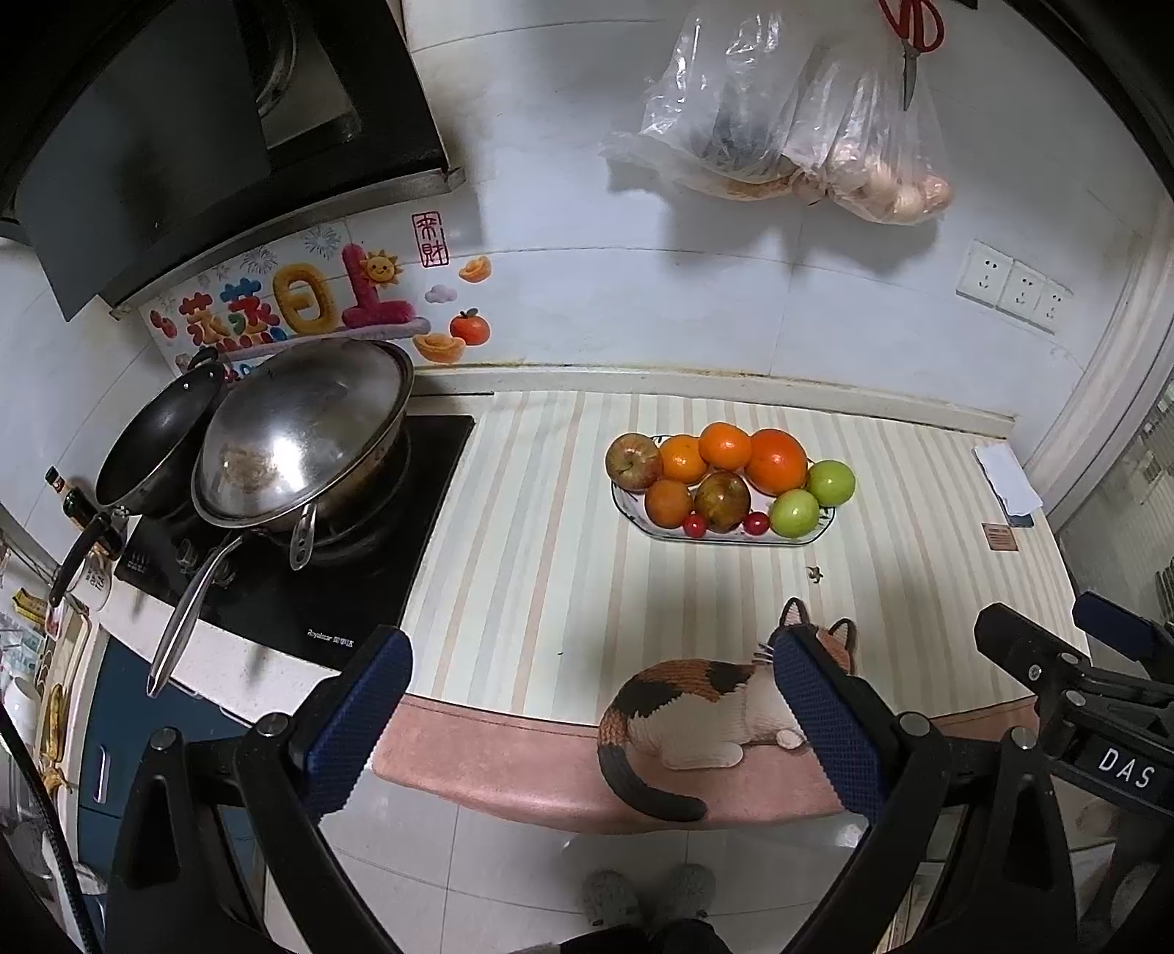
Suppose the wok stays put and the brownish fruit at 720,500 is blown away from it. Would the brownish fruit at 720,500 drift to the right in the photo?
Yes.

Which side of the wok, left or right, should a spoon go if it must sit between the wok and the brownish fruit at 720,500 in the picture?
Right.

